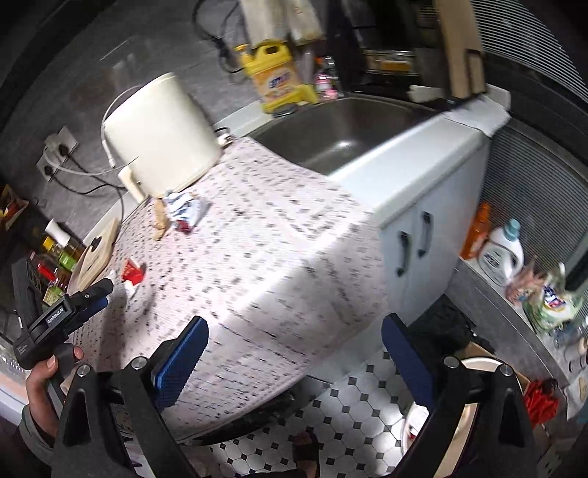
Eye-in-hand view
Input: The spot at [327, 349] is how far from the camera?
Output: 39.1cm
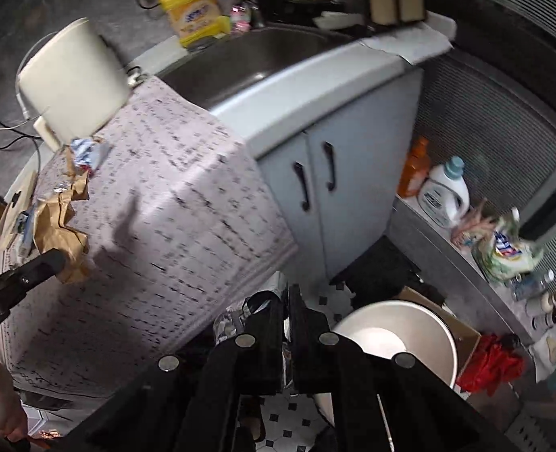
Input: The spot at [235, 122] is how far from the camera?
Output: 27.9cm
